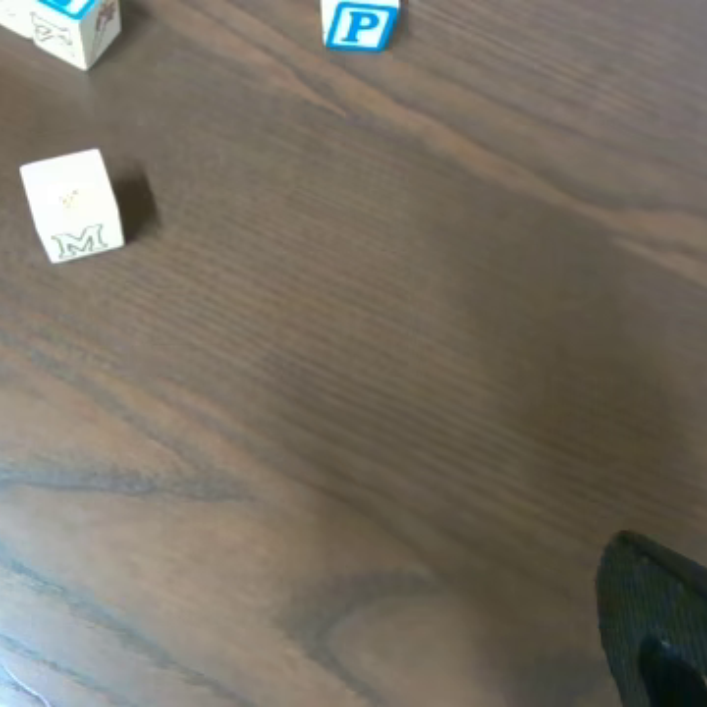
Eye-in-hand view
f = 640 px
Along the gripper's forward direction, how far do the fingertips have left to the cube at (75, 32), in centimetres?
Around 22.5cm forward.
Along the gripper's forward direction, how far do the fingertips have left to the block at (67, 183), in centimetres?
Around 17.1cm forward.
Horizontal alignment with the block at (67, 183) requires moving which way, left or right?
Left for the block at (67, 183).
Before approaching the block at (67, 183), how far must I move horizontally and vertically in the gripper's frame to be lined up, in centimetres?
Move 8.0cm left and 2.9cm up.
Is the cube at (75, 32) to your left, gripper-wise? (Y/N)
Y
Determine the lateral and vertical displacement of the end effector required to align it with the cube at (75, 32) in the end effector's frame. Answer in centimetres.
Shift 8.6cm left and 8.2cm up.
